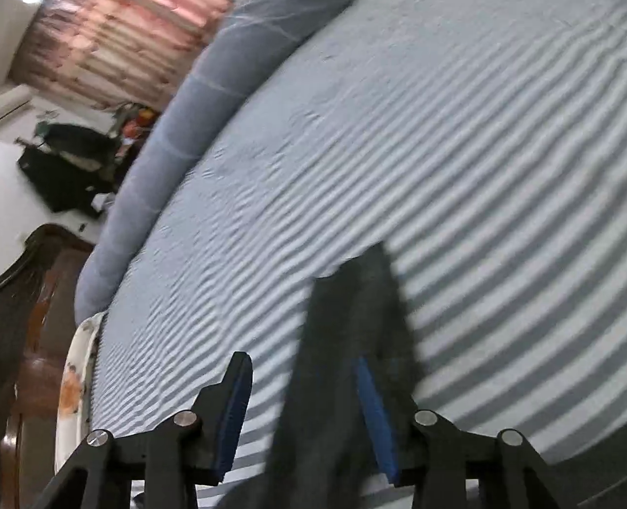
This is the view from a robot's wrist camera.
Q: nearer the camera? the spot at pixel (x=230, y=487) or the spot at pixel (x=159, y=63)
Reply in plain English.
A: In this photo, of the spot at pixel (x=230, y=487) and the spot at pixel (x=159, y=63), the one closer to the camera is the spot at pixel (x=230, y=487).
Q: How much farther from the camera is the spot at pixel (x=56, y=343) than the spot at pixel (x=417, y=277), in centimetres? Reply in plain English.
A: From the viewpoint, the spot at pixel (x=56, y=343) is farther than the spot at pixel (x=417, y=277) by approximately 87.5 centimetres.
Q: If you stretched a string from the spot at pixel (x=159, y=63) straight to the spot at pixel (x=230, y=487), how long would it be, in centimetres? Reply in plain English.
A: From the spot at pixel (x=159, y=63) to the spot at pixel (x=230, y=487) it is 342.5 centimetres.
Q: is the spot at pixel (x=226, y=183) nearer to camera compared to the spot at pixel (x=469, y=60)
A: no
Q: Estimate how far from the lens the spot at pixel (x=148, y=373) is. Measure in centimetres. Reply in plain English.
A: The spot at pixel (x=148, y=373) sits 37.9 centimetres from the camera.
